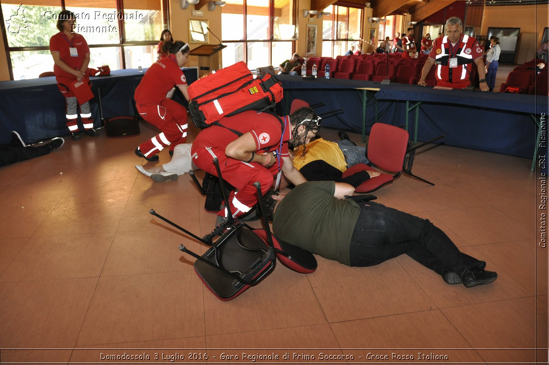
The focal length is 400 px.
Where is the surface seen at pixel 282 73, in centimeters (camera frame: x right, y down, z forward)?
(17, -232, 845)

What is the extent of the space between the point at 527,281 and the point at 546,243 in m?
0.64

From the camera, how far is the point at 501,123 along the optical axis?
4.84 m

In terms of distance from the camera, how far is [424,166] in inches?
184

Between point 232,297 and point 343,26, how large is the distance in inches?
710

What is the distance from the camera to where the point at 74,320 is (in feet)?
7.11

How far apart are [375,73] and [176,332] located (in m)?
8.74

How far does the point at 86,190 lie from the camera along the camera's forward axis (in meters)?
3.99

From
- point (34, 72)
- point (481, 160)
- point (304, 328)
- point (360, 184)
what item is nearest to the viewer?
point (304, 328)

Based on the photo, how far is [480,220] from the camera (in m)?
3.28

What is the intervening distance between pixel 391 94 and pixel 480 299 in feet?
10.9

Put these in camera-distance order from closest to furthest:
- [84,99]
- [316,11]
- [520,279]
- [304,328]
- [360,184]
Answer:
[304,328]
[520,279]
[360,184]
[84,99]
[316,11]

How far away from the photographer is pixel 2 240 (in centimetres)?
300

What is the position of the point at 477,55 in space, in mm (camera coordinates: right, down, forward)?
(2604, -1626, 5070)

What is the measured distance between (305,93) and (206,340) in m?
5.24

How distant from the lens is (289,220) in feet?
7.95

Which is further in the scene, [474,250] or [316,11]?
[316,11]

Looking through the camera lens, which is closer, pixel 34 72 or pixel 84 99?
pixel 84 99

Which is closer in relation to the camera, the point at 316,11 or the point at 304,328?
the point at 304,328

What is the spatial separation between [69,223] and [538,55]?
17271mm

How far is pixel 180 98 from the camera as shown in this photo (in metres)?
7.61

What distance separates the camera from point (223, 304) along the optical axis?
2.30 meters

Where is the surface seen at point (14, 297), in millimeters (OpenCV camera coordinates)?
(-1545, 684, 2350)
